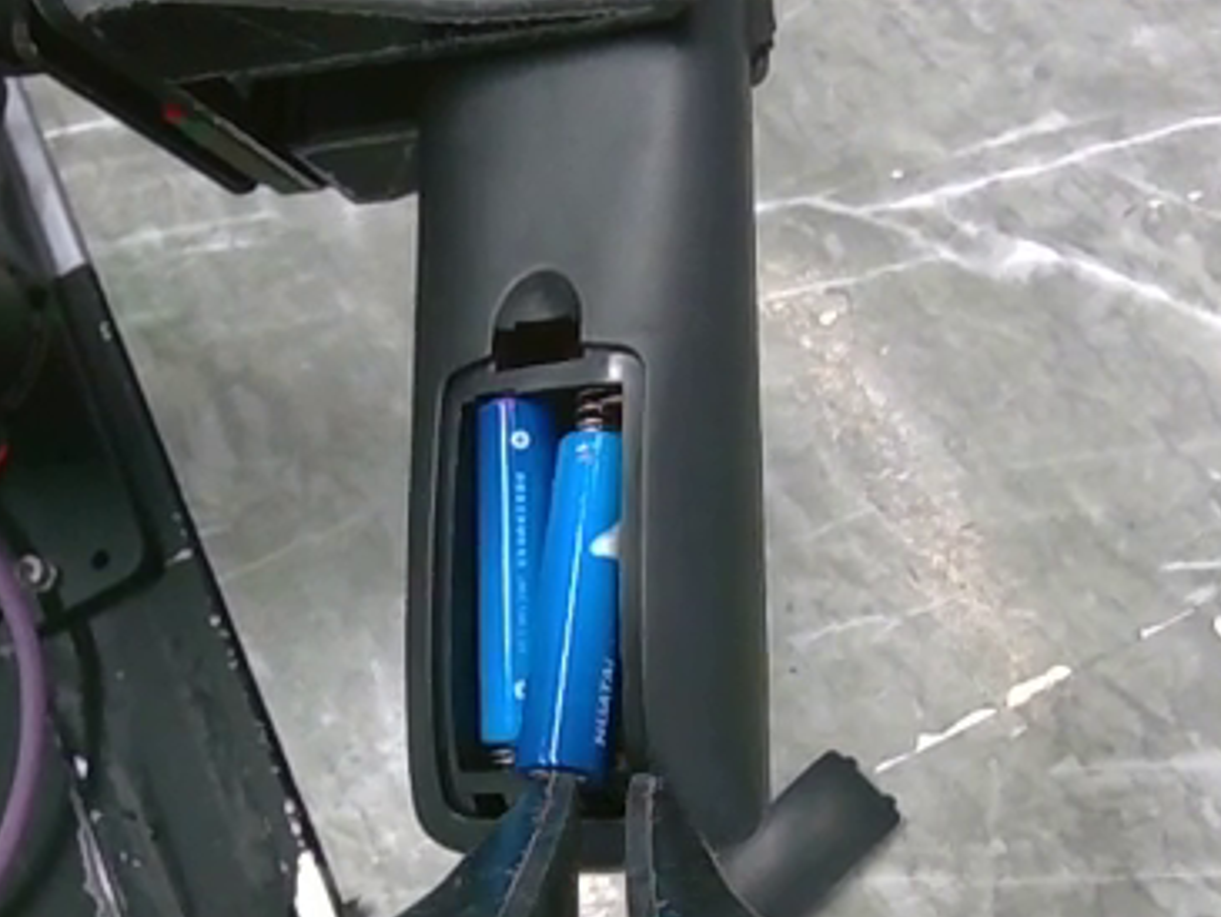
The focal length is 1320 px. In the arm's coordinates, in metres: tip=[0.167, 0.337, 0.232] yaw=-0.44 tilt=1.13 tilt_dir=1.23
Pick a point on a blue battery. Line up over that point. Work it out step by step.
Blue battery: pixel (513, 433)
Spot straight below the gripper: (605, 810)
Offset right in the picture ≈ -0.011 m
Offset up in the picture ≈ 0.045 m
Picture right, in the arm's axes = (cos(yaw), sin(yaw)) = (cos(-0.44), sin(-0.44)) = (0.905, -0.426)
Picture up, in the arm's axes = (-sin(yaw), cos(yaw)) = (0.426, 0.905)
Move = offset right × picture right + offset up × picture up = -0.011 × (0.905, -0.426) + 0.045 × (0.426, 0.905) = (0.009, 0.045) m
New position = tip + move = (0.167, 0.337) + (0.009, 0.045) = (0.176, 0.382) m
Length of the move = √(0.009² + 0.045²) = 0.046 m
Lined up before moving (within 0.02 m)? 0.046 ≥ 0.02, so no
